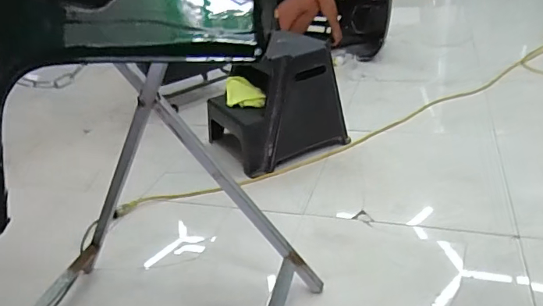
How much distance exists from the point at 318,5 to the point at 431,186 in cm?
140.5

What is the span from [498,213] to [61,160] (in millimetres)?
1876

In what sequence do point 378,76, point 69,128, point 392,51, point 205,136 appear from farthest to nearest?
1. point 392,51
2. point 378,76
3. point 69,128
4. point 205,136

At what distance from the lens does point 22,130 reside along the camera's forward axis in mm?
1957

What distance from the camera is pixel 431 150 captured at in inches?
62.37

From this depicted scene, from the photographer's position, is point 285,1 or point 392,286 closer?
point 392,286

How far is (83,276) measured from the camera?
126.3cm

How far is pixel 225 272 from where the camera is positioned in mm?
1228

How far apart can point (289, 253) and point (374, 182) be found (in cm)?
63.3

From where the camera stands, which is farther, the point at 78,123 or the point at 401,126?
the point at 78,123

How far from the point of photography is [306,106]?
160.4 centimetres

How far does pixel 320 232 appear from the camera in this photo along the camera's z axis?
1268 mm

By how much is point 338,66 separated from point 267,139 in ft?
3.804

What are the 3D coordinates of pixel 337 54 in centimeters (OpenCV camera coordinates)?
(41.1, -61.5, 277.3)

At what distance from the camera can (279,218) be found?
129.7 centimetres

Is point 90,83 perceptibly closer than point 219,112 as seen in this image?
No

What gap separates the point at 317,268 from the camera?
1.176 metres

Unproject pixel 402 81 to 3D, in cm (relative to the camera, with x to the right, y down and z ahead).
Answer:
(66.9, -36.3, 226.4)

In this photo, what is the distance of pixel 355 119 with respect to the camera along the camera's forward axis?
2013 mm

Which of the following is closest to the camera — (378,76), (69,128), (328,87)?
(328,87)

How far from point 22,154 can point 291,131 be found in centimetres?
122.1

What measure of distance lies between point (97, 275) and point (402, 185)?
3.298 ft

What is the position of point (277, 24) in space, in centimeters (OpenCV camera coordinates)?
(3.4, -73.6, 255.2)
